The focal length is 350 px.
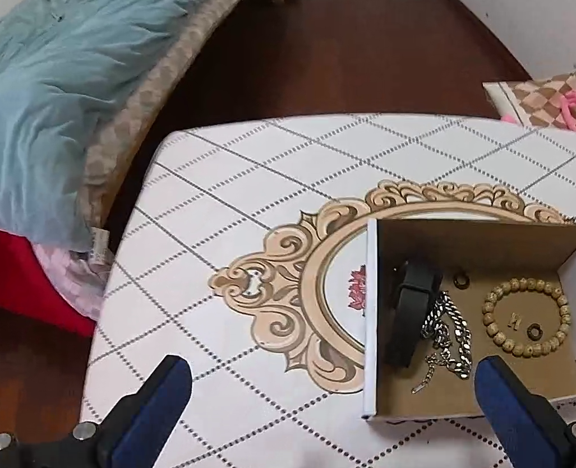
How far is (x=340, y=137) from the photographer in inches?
14.22

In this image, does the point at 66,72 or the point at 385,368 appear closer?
the point at 385,368

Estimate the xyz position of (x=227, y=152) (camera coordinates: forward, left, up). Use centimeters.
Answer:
(37.7, 6.9, 9.1)

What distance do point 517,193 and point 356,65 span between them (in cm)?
117.6

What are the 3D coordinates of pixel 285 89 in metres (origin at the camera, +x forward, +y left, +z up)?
(1.228, 0.020, 0.548)

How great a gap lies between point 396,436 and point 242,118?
1.134m

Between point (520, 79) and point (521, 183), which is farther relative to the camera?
point (520, 79)

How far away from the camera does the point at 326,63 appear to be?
1304 mm

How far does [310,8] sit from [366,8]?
0.330 m

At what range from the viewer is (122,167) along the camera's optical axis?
1.687 ft

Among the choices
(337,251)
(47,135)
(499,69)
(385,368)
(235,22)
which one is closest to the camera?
(385,368)

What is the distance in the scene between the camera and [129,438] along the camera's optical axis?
0.221 ft

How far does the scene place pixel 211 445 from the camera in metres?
0.212

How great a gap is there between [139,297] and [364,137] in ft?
0.912

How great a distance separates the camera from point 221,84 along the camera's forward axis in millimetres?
1327

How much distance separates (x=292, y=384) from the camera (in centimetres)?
22.9

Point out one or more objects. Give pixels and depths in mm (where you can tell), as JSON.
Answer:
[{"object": "table", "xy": [244, 213], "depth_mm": 323}, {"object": "wooden bead bracelet", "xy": [525, 317]}, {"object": "chunky silver chain", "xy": [449, 337]}, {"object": "blue quilt", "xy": [37, 101]}, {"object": "black band", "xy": [410, 309]}]

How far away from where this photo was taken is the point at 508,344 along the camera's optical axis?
204 millimetres
